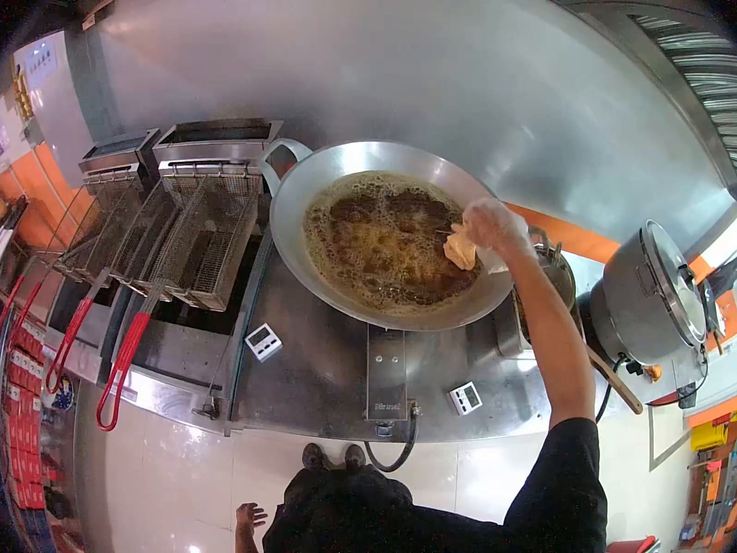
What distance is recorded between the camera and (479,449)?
1.21 meters

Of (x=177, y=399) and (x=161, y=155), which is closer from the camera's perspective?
(x=177, y=399)

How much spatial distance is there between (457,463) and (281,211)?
148.0 centimetres

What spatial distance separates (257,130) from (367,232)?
0.42 meters

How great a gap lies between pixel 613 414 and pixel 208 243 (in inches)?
53.98

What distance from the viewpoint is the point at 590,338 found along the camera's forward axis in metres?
0.77

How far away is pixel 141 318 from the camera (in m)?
0.35

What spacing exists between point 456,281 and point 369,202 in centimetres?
26.4

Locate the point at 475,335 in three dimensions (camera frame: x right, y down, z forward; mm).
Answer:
(304, 164, 748)

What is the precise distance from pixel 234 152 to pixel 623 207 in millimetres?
1494

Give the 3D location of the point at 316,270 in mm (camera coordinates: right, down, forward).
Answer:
(-95, -11, 511)

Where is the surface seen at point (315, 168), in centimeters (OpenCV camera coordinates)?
(-12.1, -24.4, 60.2)

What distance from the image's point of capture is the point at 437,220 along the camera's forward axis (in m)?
0.64

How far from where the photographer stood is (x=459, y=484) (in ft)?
3.80

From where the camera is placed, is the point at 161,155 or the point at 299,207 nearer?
the point at 299,207

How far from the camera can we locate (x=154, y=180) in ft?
2.03

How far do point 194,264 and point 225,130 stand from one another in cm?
37.8

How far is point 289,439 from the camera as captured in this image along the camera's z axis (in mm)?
1247

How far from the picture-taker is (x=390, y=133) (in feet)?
2.82

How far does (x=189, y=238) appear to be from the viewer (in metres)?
0.64
